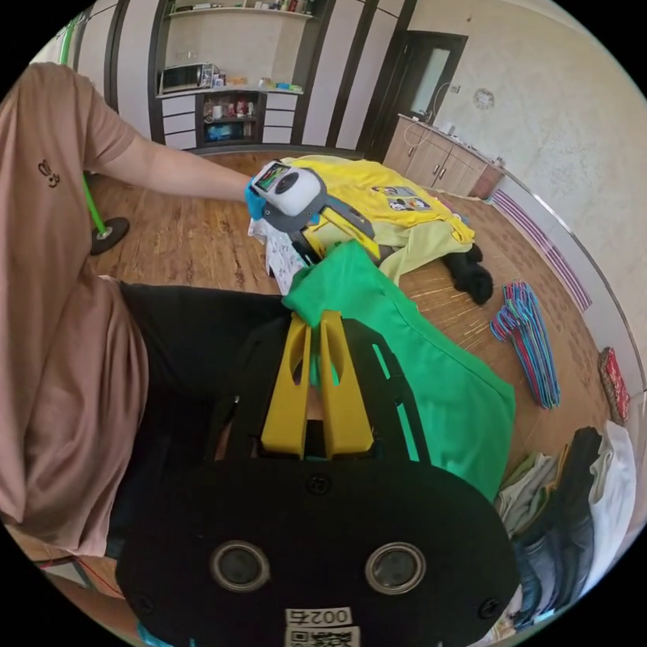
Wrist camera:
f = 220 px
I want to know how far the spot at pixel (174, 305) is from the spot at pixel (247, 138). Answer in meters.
~3.188 meters
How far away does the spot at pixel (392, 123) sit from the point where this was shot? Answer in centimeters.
It's 215.0 centimeters away.
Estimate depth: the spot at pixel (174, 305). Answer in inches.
The spot at pixel (174, 305) sits about 12.2 inches away.
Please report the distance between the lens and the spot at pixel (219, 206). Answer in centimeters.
About 152.7 centimeters.
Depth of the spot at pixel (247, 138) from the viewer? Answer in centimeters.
Roughly 220.0 centimeters from the viewpoint.
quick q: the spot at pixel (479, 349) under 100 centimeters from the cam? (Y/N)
Y.
